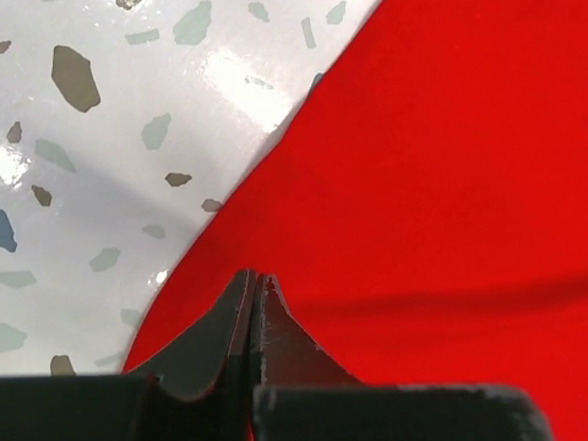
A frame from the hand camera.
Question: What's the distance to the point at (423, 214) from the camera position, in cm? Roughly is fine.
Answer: 21 centimeters

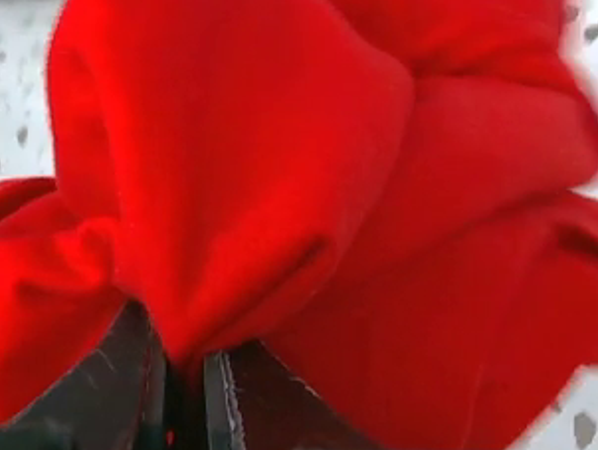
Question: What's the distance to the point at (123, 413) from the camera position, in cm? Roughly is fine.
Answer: 8 centimeters

